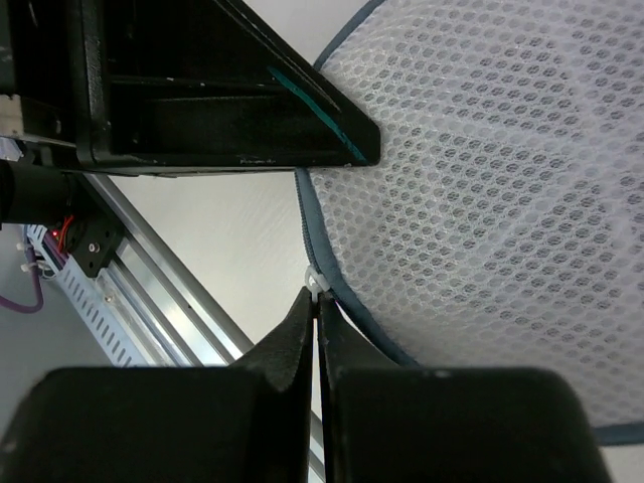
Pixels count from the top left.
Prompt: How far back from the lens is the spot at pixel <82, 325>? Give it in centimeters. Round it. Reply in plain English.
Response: Along the camera's viewing axis, the spot at pixel <82, 325> is 43 cm out.

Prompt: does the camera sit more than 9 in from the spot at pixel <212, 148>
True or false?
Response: false

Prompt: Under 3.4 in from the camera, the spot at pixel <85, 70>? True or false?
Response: false

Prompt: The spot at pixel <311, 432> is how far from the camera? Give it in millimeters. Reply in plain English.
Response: From the viewpoint of this photo, the spot at pixel <311, 432> is 82 mm away.

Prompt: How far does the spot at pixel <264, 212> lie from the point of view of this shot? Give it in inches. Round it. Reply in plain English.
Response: Relative to the camera, the spot at pixel <264, 212> sits at a depth of 12 in.

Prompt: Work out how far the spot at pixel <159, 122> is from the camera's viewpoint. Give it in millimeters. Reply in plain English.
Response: Looking through the camera, the spot at pixel <159, 122> is about 122 mm away.

